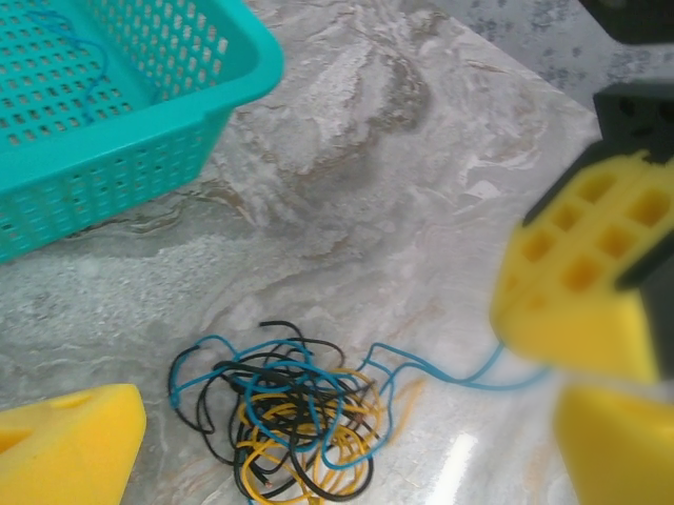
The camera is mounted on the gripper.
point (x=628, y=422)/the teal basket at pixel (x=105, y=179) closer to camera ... Point (x=628, y=422).
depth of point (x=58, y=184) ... 178 mm.
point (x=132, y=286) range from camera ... 237 mm.
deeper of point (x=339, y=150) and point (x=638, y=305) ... Point (x=339, y=150).
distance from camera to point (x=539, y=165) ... 403 mm.
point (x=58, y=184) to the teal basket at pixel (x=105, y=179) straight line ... 25 mm.
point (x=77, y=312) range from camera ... 222 mm.
